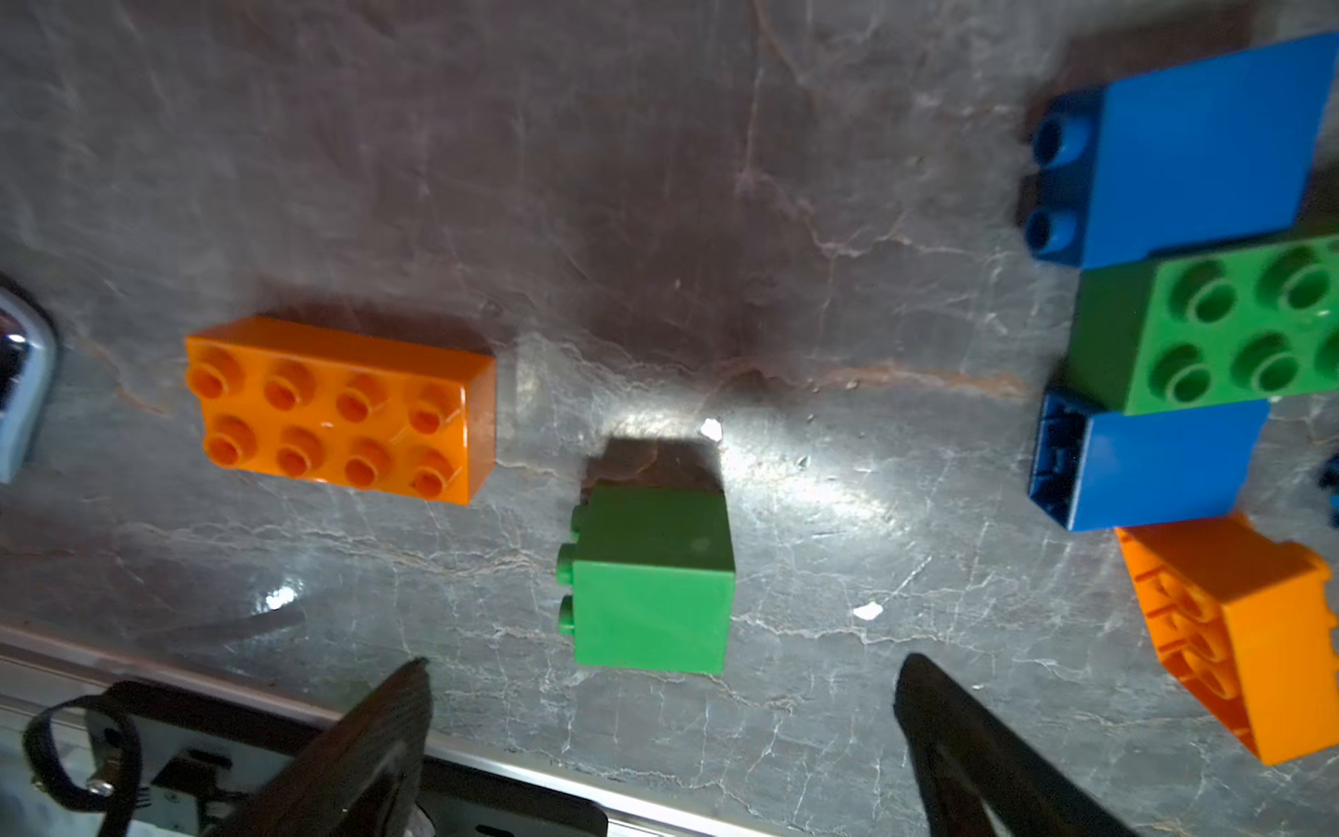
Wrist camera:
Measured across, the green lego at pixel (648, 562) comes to 43 mm.
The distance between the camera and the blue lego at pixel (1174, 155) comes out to 89 mm.
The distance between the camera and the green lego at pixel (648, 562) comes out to 110 mm.
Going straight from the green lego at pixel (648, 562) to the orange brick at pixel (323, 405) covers 84 mm.
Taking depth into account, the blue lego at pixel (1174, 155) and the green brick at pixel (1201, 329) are 34 mm apart.
